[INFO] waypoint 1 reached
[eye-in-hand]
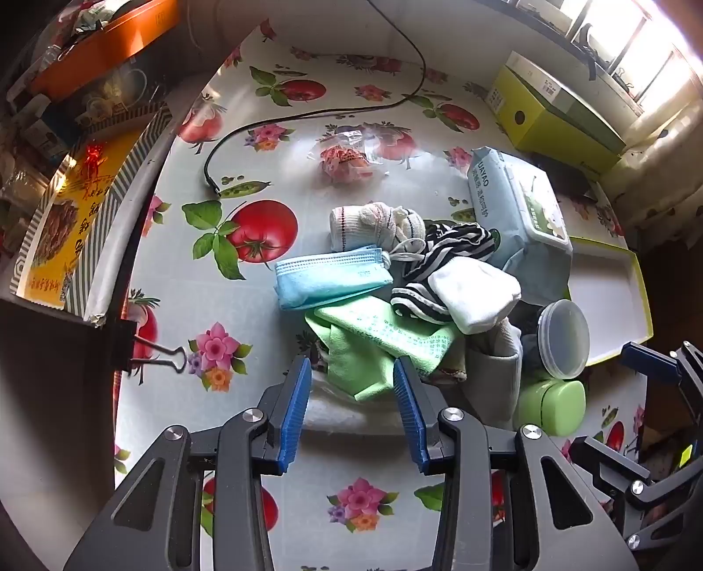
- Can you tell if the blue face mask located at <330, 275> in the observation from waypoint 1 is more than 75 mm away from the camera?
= Yes.
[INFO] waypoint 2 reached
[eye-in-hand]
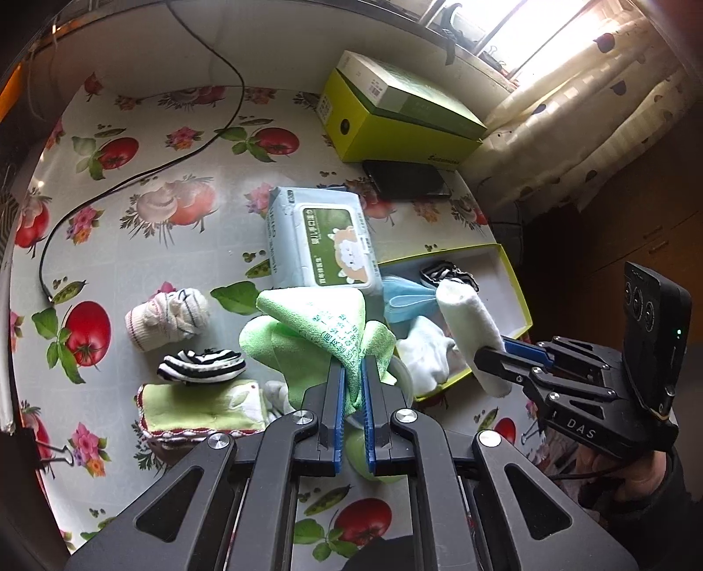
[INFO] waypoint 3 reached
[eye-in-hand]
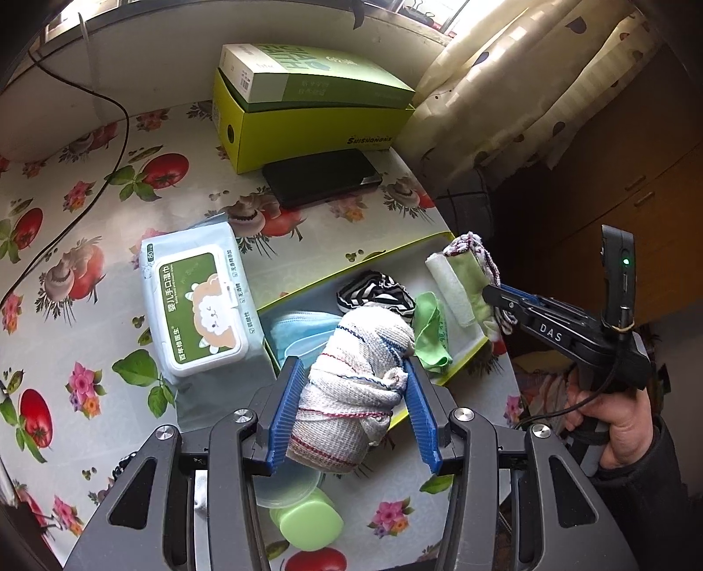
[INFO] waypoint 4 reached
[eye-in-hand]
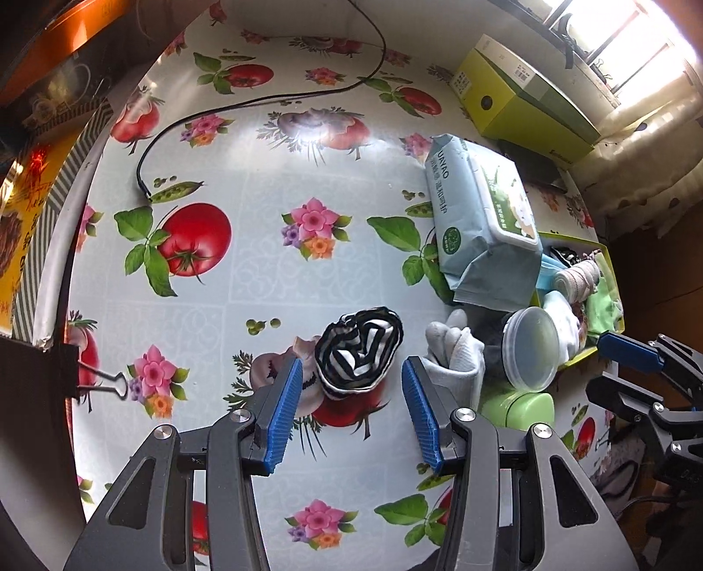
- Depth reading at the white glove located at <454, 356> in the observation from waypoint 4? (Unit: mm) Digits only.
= 174
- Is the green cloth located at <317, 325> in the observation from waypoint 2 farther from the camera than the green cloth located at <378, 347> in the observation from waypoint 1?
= No.
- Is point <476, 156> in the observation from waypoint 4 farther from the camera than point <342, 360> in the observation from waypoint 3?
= Yes.
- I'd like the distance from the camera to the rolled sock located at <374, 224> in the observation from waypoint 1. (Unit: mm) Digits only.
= 207
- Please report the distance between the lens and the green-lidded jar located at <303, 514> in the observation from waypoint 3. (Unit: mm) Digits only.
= 154
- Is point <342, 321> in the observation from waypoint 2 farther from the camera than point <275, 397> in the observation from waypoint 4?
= Yes.
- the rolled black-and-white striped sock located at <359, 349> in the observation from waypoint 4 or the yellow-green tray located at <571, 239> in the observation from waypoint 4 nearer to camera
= rolled black-and-white striped sock
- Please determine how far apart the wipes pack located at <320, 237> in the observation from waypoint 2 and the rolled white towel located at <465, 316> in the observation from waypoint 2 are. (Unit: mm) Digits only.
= 139
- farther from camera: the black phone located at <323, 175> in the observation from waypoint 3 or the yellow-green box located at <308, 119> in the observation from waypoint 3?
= black phone
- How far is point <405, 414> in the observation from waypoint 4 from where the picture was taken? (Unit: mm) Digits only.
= 201
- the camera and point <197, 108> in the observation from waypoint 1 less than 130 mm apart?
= No.
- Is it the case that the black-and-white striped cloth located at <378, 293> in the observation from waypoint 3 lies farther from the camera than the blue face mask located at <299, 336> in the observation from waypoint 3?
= Yes.
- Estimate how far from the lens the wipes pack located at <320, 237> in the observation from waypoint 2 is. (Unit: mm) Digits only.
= 235
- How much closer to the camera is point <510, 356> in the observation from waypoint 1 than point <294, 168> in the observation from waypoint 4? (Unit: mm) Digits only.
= 61
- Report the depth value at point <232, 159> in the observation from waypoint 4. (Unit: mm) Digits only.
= 219
